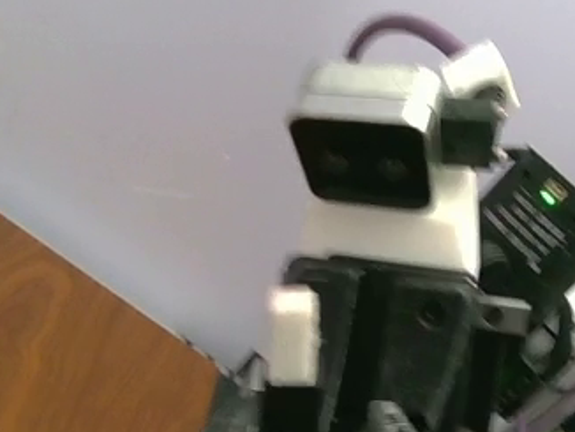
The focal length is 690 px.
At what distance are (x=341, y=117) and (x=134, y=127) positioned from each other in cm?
55.3

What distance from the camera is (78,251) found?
29.98 inches

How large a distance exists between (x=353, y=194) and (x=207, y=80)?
0.506 meters

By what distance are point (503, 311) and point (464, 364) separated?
0.072 ft

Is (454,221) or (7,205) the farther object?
(7,205)

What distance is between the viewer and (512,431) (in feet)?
2.515

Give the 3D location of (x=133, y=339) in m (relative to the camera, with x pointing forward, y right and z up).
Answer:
(0.662, -0.146, -0.118)

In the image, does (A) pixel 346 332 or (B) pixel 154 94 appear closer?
(A) pixel 346 332

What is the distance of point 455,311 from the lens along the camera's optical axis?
19.0 cm

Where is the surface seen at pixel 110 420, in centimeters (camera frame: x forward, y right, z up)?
(54.4, -14.0, -16.2)

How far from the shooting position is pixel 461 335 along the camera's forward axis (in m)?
0.188

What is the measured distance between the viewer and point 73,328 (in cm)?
61.4

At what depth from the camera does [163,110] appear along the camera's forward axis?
2.339 ft

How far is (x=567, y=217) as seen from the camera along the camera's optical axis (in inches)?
10.19

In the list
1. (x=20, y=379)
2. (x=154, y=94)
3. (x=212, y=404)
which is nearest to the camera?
(x=20, y=379)

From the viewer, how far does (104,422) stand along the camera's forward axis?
1.773ft

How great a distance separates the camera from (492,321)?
0.206 meters

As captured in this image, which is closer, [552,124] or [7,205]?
[552,124]

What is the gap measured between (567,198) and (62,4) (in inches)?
22.38

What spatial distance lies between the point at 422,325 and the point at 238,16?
0.542 m

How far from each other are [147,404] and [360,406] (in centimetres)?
43.8

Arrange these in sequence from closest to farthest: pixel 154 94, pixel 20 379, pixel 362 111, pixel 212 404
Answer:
pixel 362 111
pixel 20 379
pixel 212 404
pixel 154 94

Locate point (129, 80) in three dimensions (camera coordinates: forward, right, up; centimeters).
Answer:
(70.7, -15.2, 13.0)
